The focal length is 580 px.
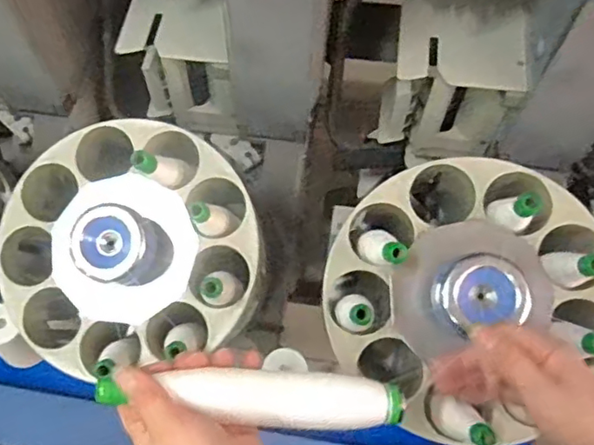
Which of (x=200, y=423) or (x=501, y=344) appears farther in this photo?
(x=501, y=344)

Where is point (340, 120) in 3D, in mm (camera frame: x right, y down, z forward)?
(60, -144, 833)

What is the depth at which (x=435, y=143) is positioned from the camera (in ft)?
2.615

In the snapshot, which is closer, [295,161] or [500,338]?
[500,338]

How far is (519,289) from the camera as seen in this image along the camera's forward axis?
0.482 metres

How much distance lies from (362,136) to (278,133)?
0.532 ft

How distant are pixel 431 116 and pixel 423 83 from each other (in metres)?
0.045

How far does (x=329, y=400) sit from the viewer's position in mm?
390

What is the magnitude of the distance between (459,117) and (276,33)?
0.285 m

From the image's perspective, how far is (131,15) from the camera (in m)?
0.679

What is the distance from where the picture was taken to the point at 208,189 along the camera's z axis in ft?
1.804

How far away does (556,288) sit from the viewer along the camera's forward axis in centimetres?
53.9

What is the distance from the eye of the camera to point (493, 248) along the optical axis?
1.755ft

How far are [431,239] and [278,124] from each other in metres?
0.278

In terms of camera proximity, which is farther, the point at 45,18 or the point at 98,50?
the point at 98,50

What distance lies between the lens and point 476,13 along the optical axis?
0.709 meters

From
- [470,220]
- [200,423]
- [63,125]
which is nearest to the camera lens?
[200,423]

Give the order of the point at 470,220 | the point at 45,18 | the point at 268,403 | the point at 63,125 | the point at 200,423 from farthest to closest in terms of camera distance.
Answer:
the point at 63,125
the point at 45,18
the point at 470,220
the point at 268,403
the point at 200,423

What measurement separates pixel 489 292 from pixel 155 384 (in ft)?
0.950

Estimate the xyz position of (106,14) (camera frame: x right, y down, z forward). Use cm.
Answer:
(-26.4, -28.8, 78.9)

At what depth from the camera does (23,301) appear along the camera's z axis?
537 millimetres

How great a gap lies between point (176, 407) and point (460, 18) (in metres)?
0.574

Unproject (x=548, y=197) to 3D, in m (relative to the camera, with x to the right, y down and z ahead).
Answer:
(0.227, -0.022, 0.551)
